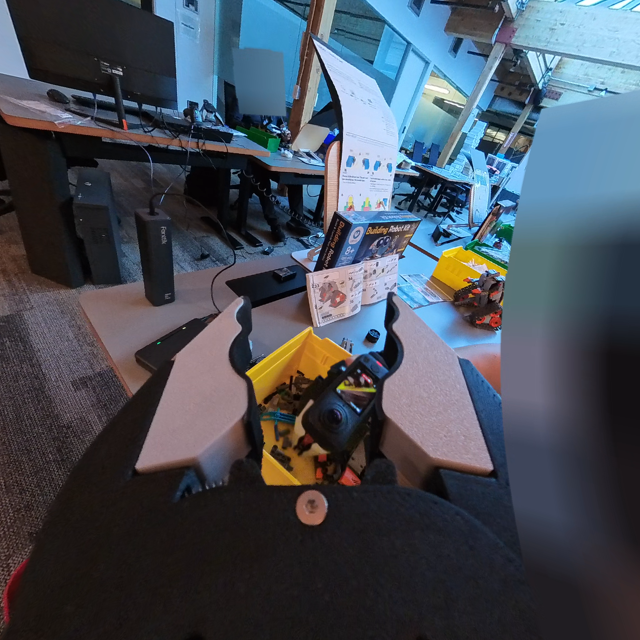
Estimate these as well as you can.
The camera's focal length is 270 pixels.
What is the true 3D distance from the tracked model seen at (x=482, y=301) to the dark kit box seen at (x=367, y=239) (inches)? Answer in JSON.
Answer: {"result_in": 19}
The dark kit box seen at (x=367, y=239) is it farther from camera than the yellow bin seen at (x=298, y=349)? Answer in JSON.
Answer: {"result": true}
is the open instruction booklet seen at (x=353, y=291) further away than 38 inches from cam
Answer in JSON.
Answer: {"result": false}
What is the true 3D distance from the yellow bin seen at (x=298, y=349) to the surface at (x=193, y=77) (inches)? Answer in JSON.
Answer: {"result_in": 196}
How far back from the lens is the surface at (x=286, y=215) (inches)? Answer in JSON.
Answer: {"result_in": 123}
